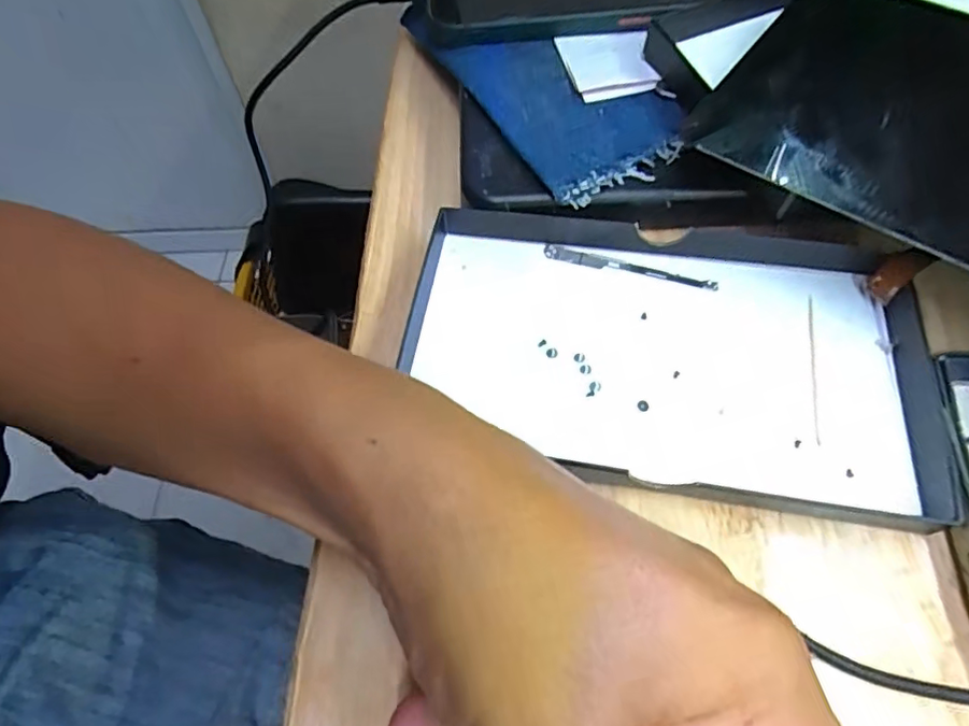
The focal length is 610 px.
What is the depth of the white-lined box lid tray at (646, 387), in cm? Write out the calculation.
Edges: (407, 323), (945, 405)
Physical size ≈ 19.7 cm
Size in the image = sqrt((945 - 407)^2 + (405 - 323)^2) = 544 px
Depth = focal length * physical size / size in the image = 610 * 19.7 / 544 = 22.1 cm
